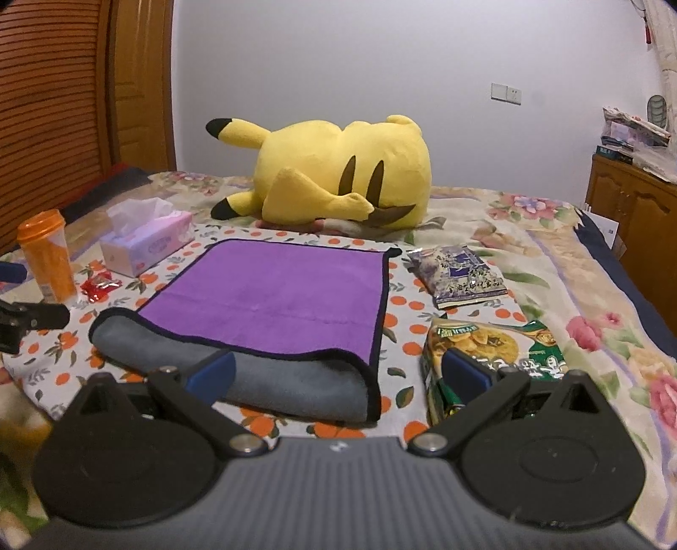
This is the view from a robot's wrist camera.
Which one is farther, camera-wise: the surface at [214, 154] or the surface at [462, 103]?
The surface at [214, 154]

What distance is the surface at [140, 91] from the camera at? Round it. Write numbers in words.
One hundred thirty-two centimetres

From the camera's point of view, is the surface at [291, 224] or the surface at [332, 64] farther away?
The surface at [332, 64]

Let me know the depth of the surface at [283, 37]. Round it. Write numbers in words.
One hundred thirty-four centimetres

